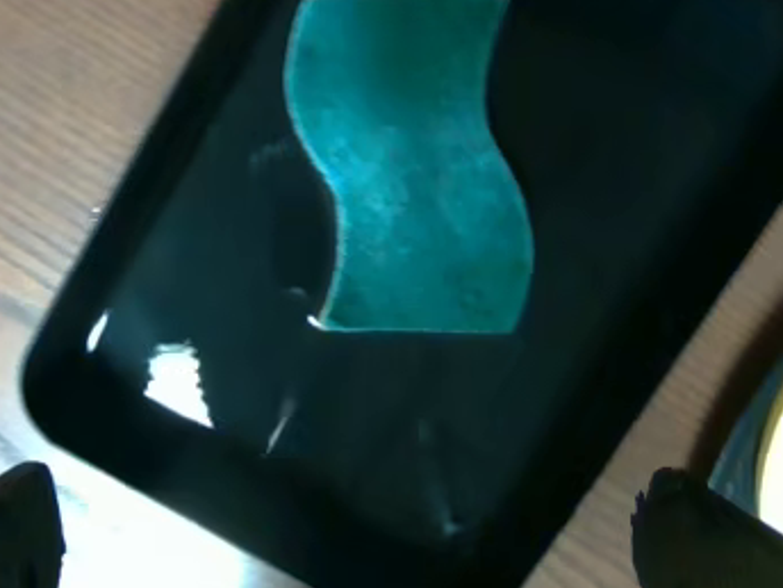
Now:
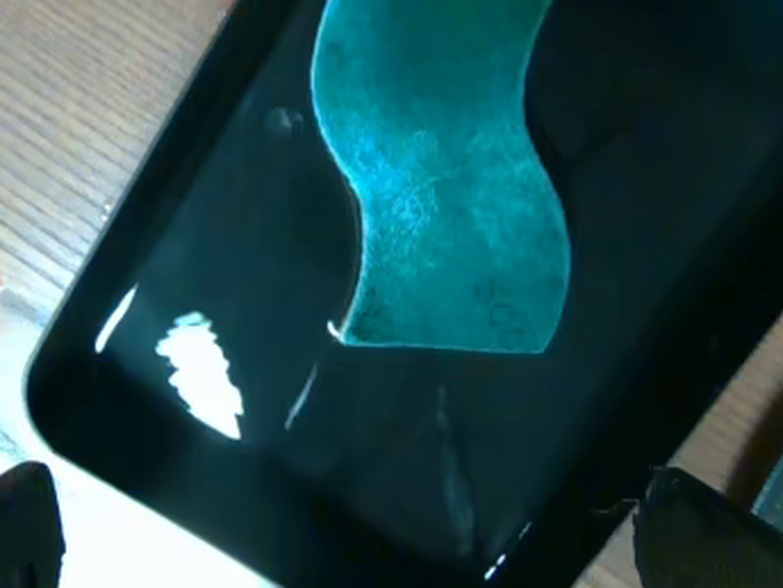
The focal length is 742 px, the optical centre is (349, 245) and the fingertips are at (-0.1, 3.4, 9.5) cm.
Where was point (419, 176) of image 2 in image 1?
[390, 170]
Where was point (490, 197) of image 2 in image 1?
[456, 188]
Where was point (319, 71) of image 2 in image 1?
[293, 75]
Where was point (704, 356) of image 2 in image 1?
[660, 334]
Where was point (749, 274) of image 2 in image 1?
[697, 255]
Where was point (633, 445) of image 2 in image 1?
[597, 421]
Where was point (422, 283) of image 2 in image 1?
[395, 270]
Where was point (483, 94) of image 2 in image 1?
[446, 93]
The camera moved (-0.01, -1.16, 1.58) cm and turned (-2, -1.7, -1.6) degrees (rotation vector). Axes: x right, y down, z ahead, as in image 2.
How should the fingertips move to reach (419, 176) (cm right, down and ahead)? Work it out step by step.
Match in image 1: (390, 170)
Lens distortion: small
Corrected for the turn = (390, 170) rotated by (2, 1.7, 1.6) degrees = (415, 145)
Parallax in y = 145 − 176 = -31 px
Pixels from centre = 145 − 245 = -100 px
Depth = (focal length × move down − pixels from centre × move ahead) ÷ parallax = (742 × (-1.16) − (-100) × 1.58) ÷ (-31) = (-860.72 − (-158)) ÷ (-31) = -702.72 ÷ (-31) = 22.7 cm
Right of the camera = (x − centre x) × depth ÷ focal length = (419 − 349) × 22.7 ÷ 742 = 2.1 cm
Down from the camera = (y − centre y) × depth ÷ focal length = (176 − 245) × 22.7 ÷ 742 = -2.1 cm
From the fingertips = (right, down, depth) − fingertips = (2.1, -2.1, 22.7) − (-0.1, 3.4, 9.5) = (2.2, -5.5, 13.2) cm
Between the fingers? no
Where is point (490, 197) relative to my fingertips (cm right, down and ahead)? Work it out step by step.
Match in image 1: (456, 188)
Lens distortion: small
Corrected for the turn = (456, 188) rotated by (2, 1.7, 1.6) degrees = (481, 165)
Parallax in y = 165 − 197 = -32 px
Pixels from centre = 165 − 245 = -80 px
Depth = (focal length × move down − pixels from centre × move ahead) ÷ parallax = (742 × (-1.16) − (-80) × 1.58) ÷ (-32) = (-860.72 − (-126.4)) ÷ (-32) = -734.32 ÷ (-32) = 22.9 cm
Right of the camera = (x − centre x) × depth ÷ focal length = (490 − 349) × 22.9 ÷ 742 = 4.4 cm
Down from the camera = (y − centre y) × depth ÷ focal length = (197 − 245) × 22.9 ÷ 742 = -1.5 cm
From the fingertips = (right, down, depth) − fingertips = (4.4, -1.5, 22.9) − (-0.1, 3.4, 9.5) = (4.5, -4.9, 13.4) cm
Between the fingers? no
